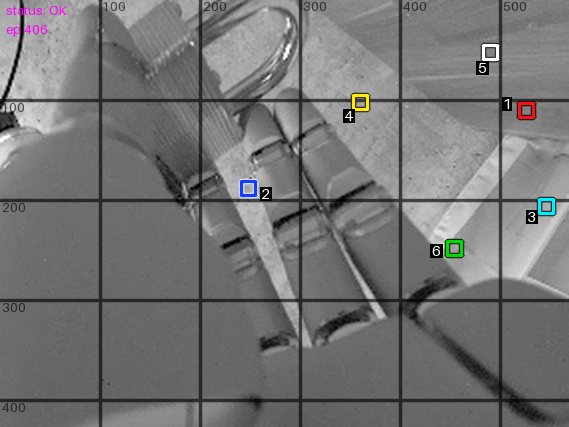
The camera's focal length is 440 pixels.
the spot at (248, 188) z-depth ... 90.2cm
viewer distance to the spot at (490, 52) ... 65.0cm
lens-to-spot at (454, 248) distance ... 86.9cm
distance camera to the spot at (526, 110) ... 75.1cm
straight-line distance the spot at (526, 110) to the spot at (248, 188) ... 46.8cm
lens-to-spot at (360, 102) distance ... 92.4cm
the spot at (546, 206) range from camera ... 77.5cm
